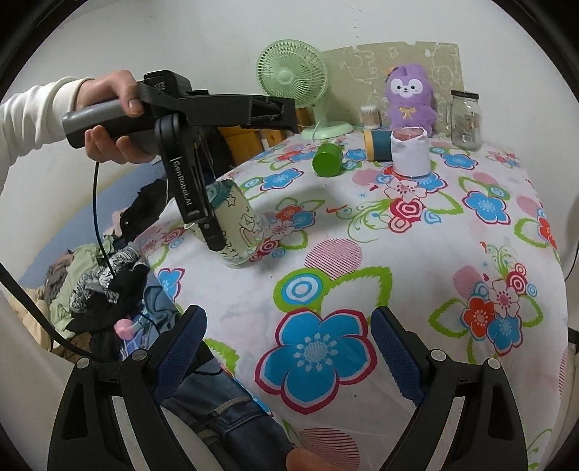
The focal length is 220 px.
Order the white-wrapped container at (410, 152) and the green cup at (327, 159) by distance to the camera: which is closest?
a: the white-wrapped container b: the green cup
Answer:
a
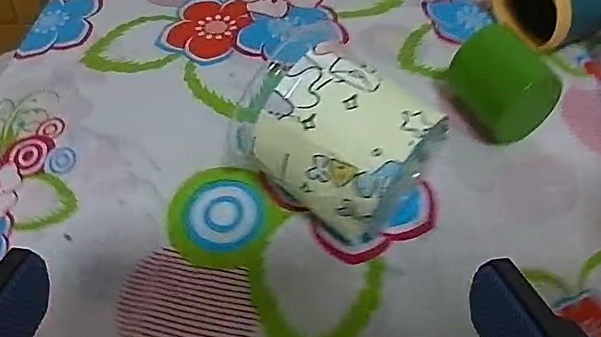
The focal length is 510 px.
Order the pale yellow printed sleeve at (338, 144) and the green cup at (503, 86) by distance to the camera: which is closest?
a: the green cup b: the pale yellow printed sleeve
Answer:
b
